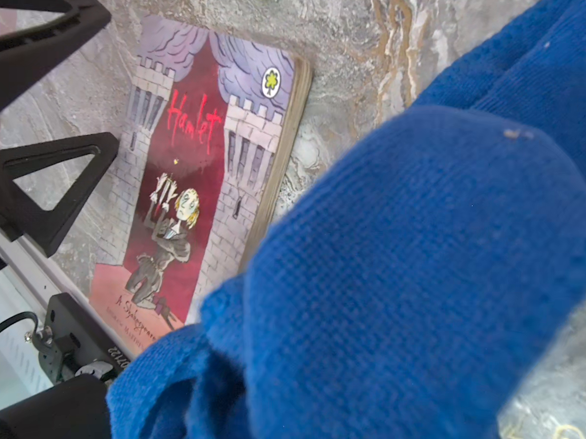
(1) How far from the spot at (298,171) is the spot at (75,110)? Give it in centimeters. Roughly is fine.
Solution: 21 cm.
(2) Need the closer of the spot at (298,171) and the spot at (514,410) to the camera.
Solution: The spot at (514,410).
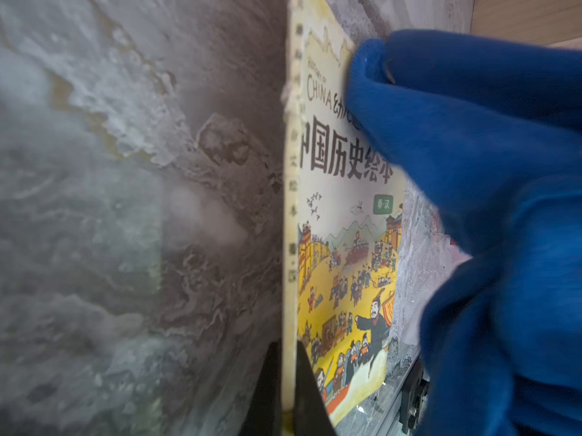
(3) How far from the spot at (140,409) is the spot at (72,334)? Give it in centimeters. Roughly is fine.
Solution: 5 cm.
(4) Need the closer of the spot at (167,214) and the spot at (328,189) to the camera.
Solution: The spot at (167,214).
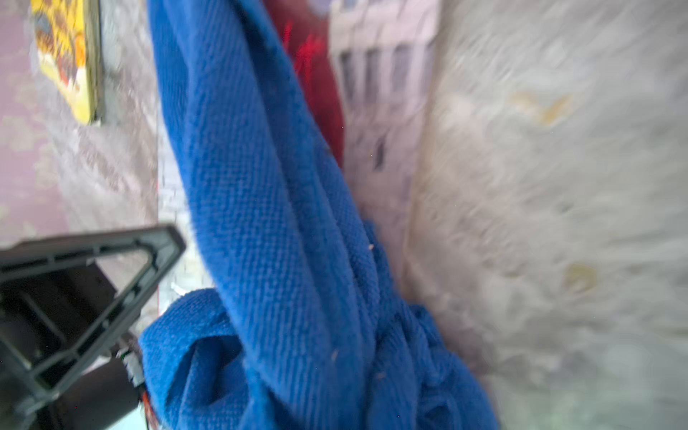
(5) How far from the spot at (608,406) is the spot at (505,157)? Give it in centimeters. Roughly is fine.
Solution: 9 cm.
